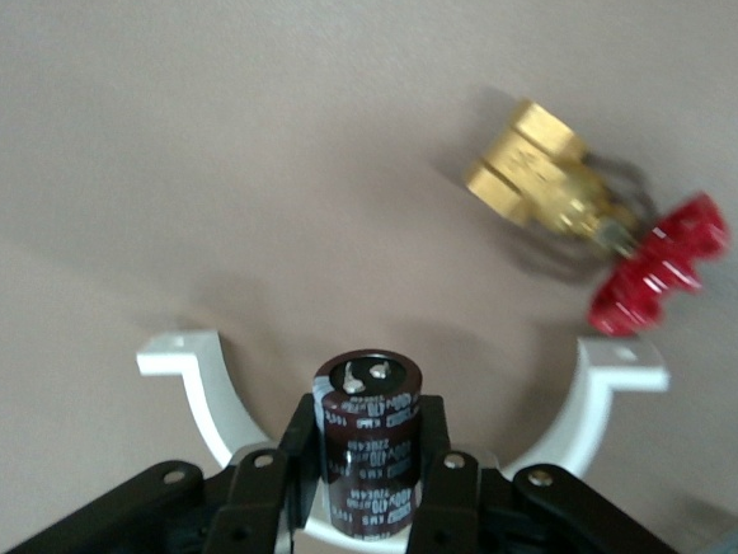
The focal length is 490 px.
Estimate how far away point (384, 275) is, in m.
0.19
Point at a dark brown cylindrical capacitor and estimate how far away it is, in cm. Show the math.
Location: (367, 433)
Endpoints: (320, 444), (418, 444)
Size in pixels = 418 - 320 = 98 px
Actual size ≈ 2.7 cm
Distance from the camera = focal length * actual size / size in pixels = 490 * 2.7 / 98 = 13.5 cm
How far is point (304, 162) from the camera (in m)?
0.19
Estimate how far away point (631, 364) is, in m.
0.17
